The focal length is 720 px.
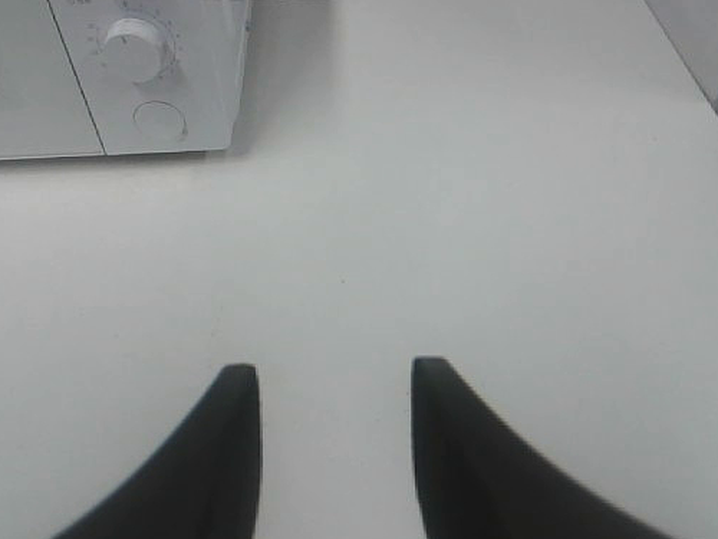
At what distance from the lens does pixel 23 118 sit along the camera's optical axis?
19.02 inches

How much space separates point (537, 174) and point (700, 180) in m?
0.111

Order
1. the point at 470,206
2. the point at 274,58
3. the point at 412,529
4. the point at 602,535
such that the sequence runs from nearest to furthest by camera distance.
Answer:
the point at 602,535, the point at 412,529, the point at 470,206, the point at 274,58

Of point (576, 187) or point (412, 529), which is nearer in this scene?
point (412, 529)

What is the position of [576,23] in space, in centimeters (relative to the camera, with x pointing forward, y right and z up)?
(65.0, 19.6, 22.2)

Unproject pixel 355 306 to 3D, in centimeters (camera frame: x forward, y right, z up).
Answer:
(44.5, -0.2, -2.3)

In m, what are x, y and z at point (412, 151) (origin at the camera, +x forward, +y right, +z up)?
(0.538, 0.041, 0.089)

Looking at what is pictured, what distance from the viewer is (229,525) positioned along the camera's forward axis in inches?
3.44

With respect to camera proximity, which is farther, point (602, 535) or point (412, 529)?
point (412, 529)

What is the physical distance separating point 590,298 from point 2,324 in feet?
1.184

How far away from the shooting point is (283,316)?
0.440 m

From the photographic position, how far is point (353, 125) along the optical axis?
55.9 cm

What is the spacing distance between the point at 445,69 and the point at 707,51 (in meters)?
0.204

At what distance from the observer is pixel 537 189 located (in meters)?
0.512

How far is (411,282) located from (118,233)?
20.3 cm

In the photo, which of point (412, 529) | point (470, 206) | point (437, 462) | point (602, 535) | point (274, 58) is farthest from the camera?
point (274, 58)

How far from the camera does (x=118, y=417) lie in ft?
1.305

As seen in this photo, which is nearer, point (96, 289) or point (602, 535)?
point (602, 535)

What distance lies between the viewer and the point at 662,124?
557mm

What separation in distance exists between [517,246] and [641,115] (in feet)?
0.585

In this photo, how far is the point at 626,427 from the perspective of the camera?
395 mm

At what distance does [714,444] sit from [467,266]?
16.4 cm

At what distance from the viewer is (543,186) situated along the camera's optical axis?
51.4 centimetres
